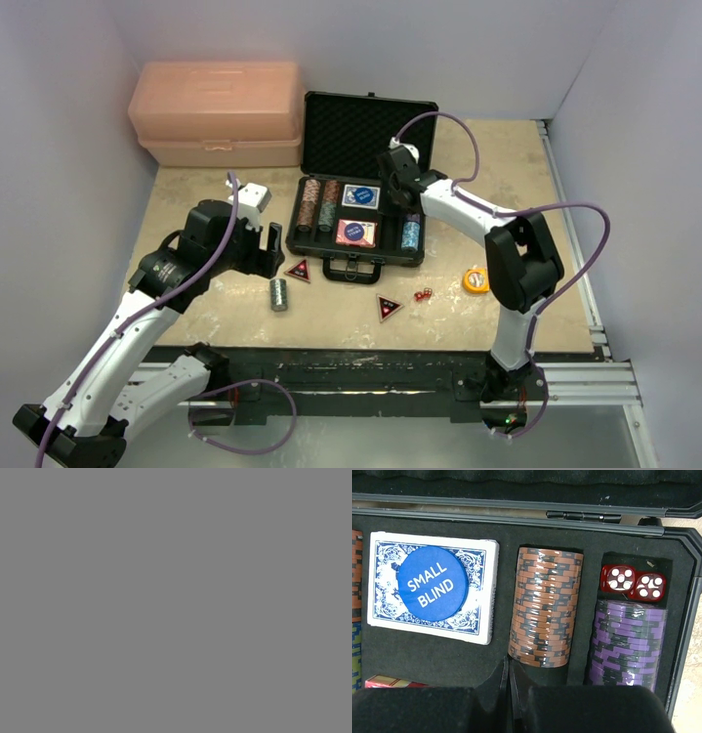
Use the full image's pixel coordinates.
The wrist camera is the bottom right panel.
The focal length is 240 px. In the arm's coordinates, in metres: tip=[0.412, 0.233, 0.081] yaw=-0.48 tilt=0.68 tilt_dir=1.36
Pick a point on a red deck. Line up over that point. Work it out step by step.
Red deck: pixel (385, 681)
Where the gripper would land: (513, 656)
Gap right in the image ≈ -0.095 m
Gap up in the image ≈ -0.023 m
Image right, in the arm's axes = (cos(yaw), sin(yaw)) = (cos(-0.48), sin(-0.48)) = (0.887, -0.462)
Image up, in the arm's axes = (-sin(yaw), cos(yaw)) = (0.462, 0.887)
Move = gap right · image right + gap up · image up = -0.095 · (0.887, -0.462) + (-0.023) · (0.462, 0.887) = (-0.095, 0.023) m
New position = tip + move = (0.412, 0.233) + (-0.095, 0.023) = (0.317, 0.256) m
Distance to move = √((-0.095)² + 0.023²) = 0.098 m
Lined up before moving (within 0.02 m)? 0.098 ≥ 0.02, so no
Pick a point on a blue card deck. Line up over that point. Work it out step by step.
Blue card deck: pixel (478, 615)
Where the gripper would land: (513, 656)
Gap right in the image ≈ -0.021 m
Gap up in the image ≈ 0.029 m
Image right, in the arm's axes = (cos(yaw), sin(yaw)) = (cos(-0.48), sin(-0.48)) = (0.887, -0.462)
Image up, in the arm's axes = (-sin(yaw), cos(yaw)) = (0.462, 0.887)
Move = gap right · image right + gap up · image up = -0.021 · (0.887, -0.462) + 0.029 · (0.462, 0.887) = (-0.005, 0.035) m
New position = tip + move = (0.412, 0.233) + (-0.005, 0.035) = (0.407, 0.268) m
Distance to move = √((-0.005)² + 0.035²) = 0.035 m
Lined up before moving (within 0.02 m)? 0.035 ≥ 0.02, so no
